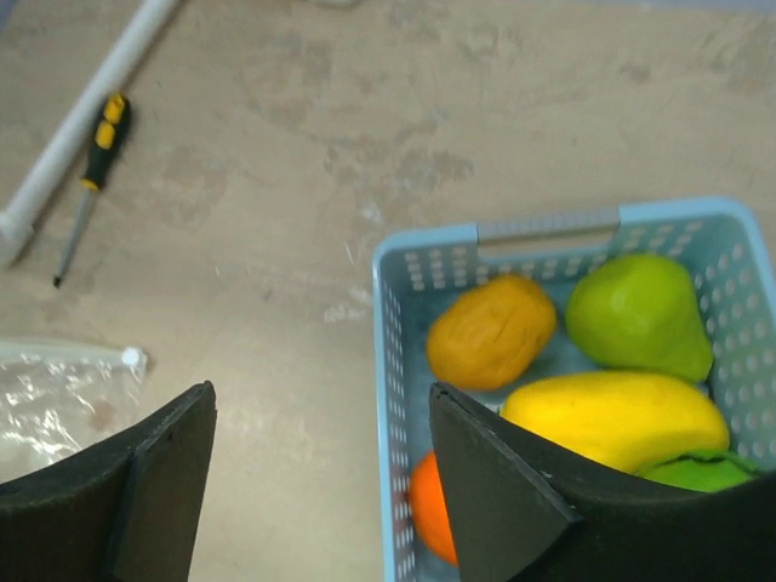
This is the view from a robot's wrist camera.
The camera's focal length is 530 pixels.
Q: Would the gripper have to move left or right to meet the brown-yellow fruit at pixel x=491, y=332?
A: right
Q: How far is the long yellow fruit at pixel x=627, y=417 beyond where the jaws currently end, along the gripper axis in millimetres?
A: 68
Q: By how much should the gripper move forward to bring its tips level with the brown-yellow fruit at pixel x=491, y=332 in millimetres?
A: 124
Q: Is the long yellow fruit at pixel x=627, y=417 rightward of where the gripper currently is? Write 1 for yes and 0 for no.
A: 1
